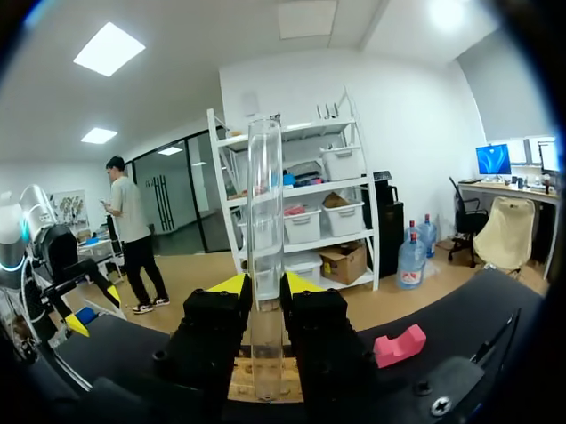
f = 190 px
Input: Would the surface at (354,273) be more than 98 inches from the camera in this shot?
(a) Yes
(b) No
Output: b
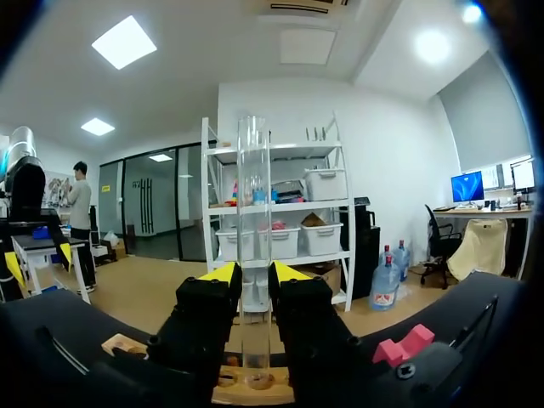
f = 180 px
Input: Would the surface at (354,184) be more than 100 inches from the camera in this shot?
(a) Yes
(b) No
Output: b
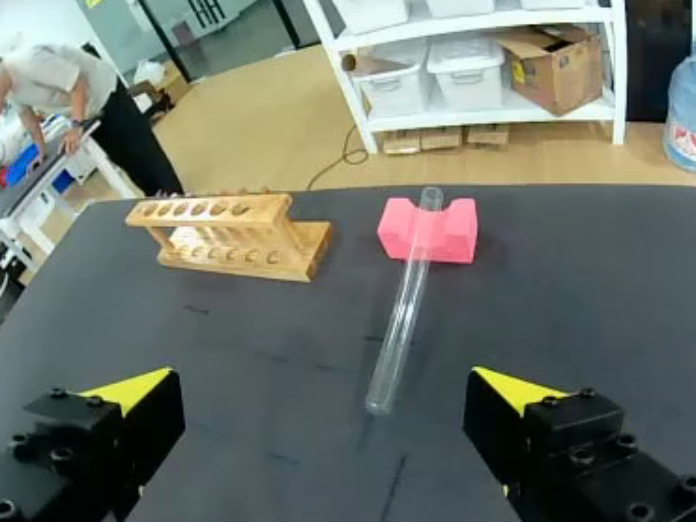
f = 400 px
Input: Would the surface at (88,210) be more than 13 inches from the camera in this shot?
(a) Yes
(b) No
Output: a
